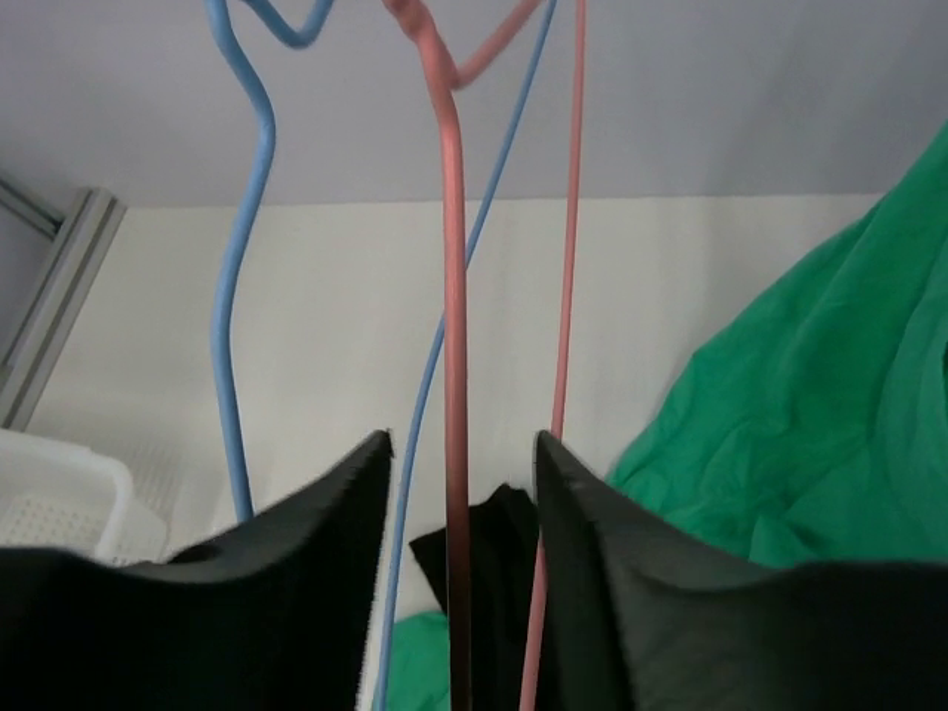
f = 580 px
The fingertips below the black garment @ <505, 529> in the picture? No
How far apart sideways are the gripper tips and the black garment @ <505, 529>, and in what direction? Right by 0.027 meters
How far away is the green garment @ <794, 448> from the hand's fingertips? 0.372 meters
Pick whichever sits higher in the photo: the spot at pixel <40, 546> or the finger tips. The finger tips
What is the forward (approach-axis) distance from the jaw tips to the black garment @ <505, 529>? 0.097 meters
